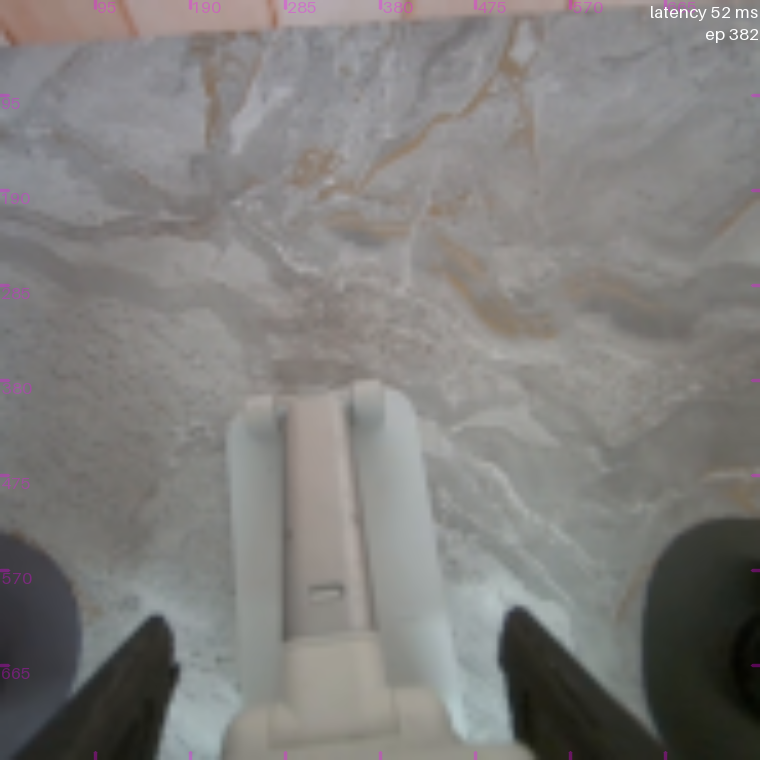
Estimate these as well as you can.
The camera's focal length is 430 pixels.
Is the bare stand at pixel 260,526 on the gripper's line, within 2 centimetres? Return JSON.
{"value": false}

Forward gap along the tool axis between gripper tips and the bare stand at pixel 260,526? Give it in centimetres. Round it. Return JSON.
{"value_cm": 5}

